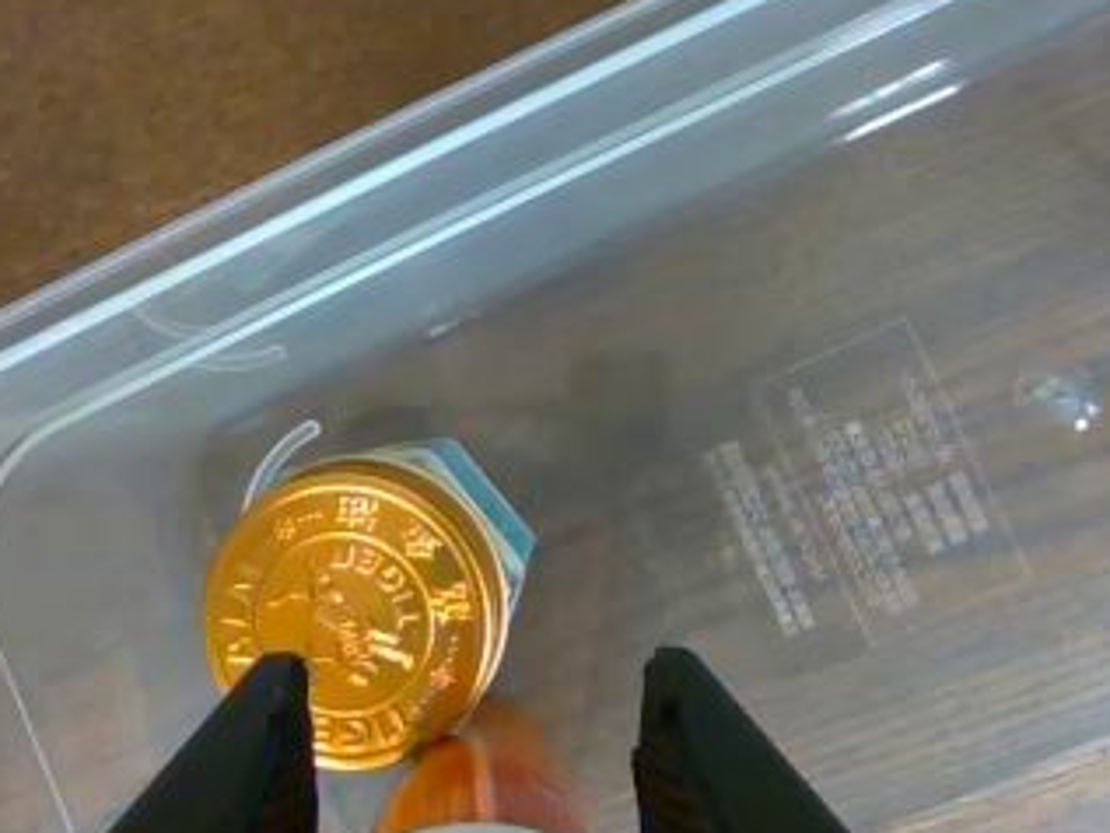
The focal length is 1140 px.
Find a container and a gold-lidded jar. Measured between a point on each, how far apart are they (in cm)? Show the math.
Container: pixel (982, 288), depth ≈ 19.5 cm
Gold-lidded jar: pixel (365, 575), depth ≈ 14.1 cm
Difference across the image ≈ 10.6 cm
Depth difference = 19.5 - 14.1 = 5.4 cm
Distance = √(difference across the image² + depth difference²) = √(10.6² + 5.4²) = 11.9 cm
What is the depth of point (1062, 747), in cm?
19.0
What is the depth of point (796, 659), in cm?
19.4
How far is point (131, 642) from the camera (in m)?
0.206
